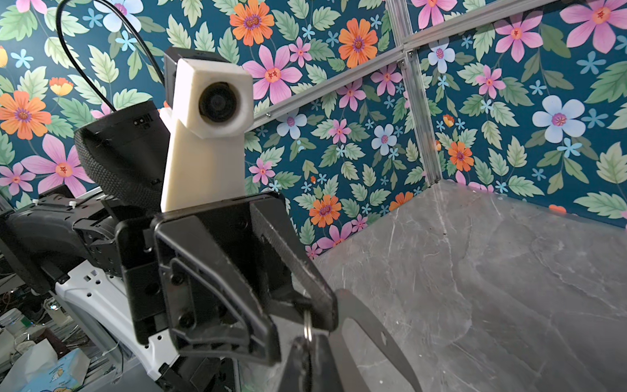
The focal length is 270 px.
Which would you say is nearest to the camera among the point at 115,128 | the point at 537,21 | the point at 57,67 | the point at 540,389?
the point at 115,128

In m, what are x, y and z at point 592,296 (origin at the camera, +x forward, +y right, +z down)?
(0.416, 0.417, 0.141)

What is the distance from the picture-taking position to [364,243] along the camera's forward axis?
2.423 ft

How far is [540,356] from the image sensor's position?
0.378m

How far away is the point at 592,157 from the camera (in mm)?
507

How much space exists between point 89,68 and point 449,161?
0.941 metres

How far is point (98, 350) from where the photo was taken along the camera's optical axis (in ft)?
2.513

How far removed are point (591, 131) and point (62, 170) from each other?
104.7 cm

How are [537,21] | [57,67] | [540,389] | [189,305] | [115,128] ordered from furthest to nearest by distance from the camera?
[57,67] → [537,21] → [540,389] → [115,128] → [189,305]

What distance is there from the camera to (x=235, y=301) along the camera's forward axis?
0.111 m

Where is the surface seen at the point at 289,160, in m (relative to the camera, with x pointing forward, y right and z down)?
(0.764, -0.064, -0.094)

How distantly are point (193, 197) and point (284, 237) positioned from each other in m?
0.065

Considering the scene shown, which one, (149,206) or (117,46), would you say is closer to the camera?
(149,206)

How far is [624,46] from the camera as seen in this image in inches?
16.18

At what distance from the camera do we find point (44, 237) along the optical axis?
296mm

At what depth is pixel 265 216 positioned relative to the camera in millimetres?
156

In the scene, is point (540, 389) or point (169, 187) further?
point (540, 389)

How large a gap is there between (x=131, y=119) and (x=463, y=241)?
63.9 cm

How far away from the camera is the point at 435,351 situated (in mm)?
437

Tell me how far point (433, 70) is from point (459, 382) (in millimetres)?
676

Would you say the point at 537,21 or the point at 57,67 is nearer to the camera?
the point at 537,21

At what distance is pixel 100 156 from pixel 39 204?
281mm

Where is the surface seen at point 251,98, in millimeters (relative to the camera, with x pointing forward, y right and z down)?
(149, -34, -50)
